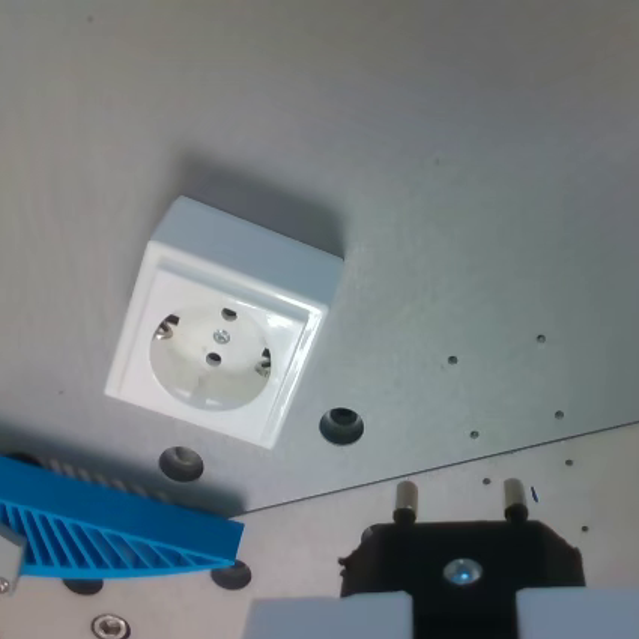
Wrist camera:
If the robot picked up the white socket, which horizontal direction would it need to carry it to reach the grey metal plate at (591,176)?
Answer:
right
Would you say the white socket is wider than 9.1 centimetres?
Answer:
no
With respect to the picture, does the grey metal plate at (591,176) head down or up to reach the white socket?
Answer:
down
